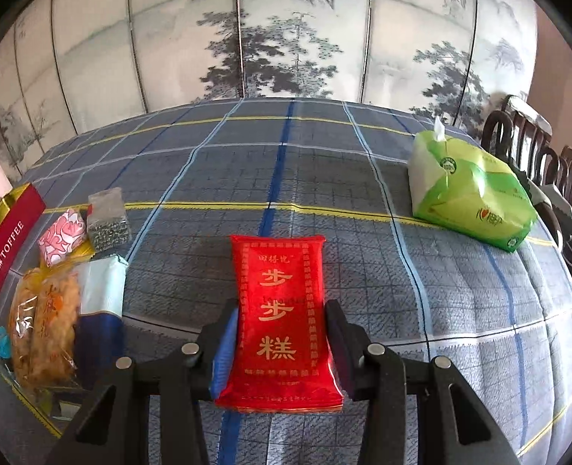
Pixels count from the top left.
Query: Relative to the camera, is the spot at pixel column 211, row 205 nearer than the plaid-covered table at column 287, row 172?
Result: Yes
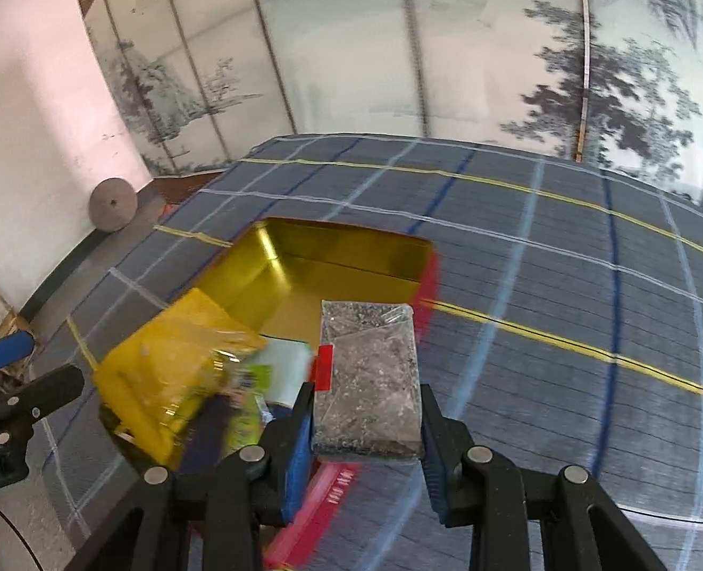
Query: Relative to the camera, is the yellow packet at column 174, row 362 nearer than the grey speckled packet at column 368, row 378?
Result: No
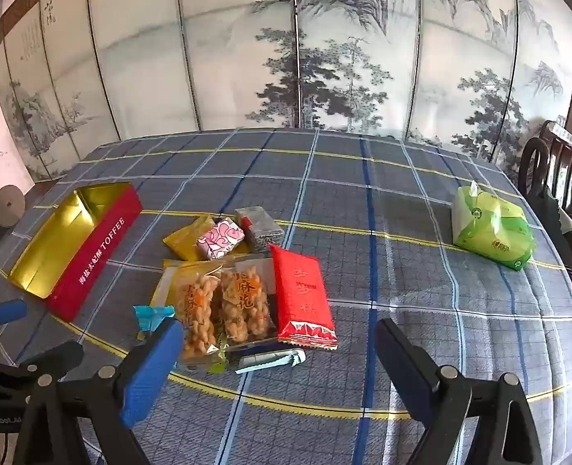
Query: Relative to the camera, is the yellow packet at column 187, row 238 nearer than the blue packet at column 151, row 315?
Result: No
